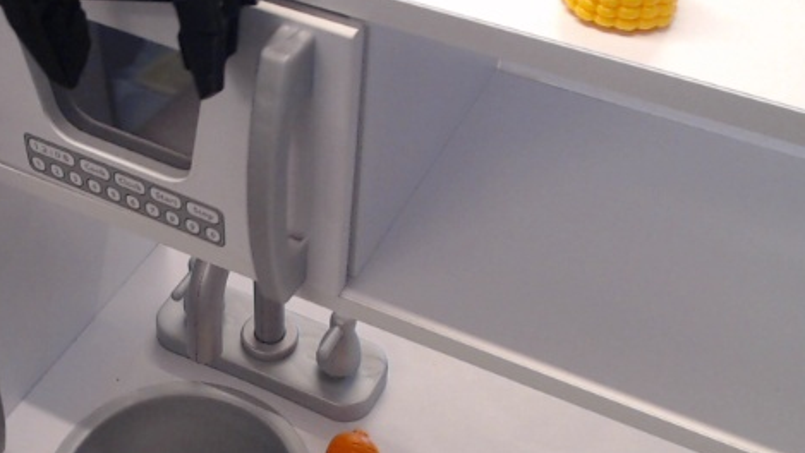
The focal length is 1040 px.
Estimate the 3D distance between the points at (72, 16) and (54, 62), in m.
0.020
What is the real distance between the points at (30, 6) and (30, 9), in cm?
0.2
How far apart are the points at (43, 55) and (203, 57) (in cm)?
6.2
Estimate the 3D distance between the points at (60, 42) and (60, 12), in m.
0.010
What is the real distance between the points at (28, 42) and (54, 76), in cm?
1.9
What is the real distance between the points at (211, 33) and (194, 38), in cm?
0.7
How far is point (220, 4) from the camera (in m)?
0.346
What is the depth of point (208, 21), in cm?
34.7
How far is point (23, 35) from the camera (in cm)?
37.4
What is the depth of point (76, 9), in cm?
39.3
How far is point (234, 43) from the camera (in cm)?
38.7
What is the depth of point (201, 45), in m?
0.358
